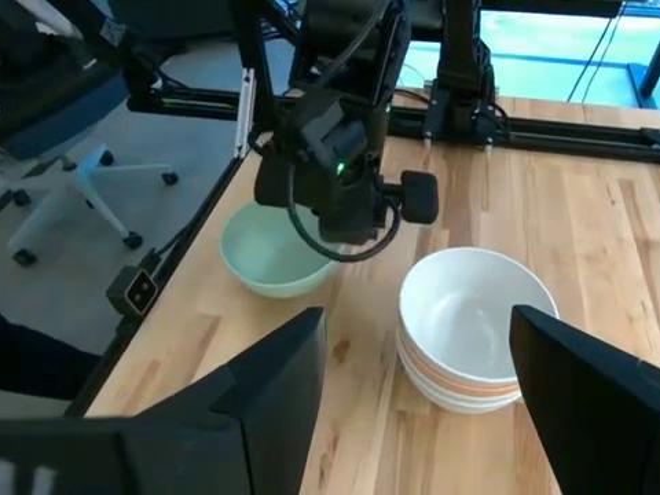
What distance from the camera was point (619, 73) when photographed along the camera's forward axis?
2.761m

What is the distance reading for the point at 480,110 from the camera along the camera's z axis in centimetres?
76.9

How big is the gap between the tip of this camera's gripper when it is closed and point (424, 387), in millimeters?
324

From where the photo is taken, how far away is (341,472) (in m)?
0.437

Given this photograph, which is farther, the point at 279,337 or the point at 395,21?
the point at 395,21

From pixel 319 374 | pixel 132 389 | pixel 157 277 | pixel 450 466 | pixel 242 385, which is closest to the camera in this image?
pixel 242 385

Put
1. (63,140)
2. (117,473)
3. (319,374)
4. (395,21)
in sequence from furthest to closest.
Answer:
(63,140) > (395,21) > (319,374) > (117,473)

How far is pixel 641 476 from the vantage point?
0.057 metres

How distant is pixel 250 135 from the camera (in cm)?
83.5

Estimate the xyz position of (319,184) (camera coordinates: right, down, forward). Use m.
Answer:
(-0.007, -0.049, 0.355)

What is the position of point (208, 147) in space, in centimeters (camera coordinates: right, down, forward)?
(-61.3, -50.9, 236.1)

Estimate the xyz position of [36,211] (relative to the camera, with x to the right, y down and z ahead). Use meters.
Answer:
(-1.235, -0.154, 2.026)

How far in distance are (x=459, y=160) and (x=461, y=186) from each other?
70 millimetres

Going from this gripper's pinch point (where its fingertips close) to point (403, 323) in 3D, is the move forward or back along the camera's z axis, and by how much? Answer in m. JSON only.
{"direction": "forward", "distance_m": 0.284}

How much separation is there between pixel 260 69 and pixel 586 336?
80.0 cm

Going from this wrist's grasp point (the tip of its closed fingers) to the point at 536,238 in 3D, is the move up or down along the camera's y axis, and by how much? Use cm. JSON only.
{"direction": "up", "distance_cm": 3.2}

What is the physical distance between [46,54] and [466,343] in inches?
75.45

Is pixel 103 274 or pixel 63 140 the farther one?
pixel 103 274

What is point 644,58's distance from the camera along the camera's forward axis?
2827 mm

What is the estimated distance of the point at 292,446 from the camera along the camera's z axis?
0.080 metres

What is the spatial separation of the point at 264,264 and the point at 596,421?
1.840ft

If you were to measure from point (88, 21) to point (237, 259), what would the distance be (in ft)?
1.517

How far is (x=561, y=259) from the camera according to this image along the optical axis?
59.4cm

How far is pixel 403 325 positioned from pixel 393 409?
13.4 cm

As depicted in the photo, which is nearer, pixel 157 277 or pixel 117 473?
pixel 117 473

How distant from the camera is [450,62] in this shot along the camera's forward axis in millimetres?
701

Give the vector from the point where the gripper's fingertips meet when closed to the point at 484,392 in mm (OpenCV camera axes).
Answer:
(108, 104, 258)
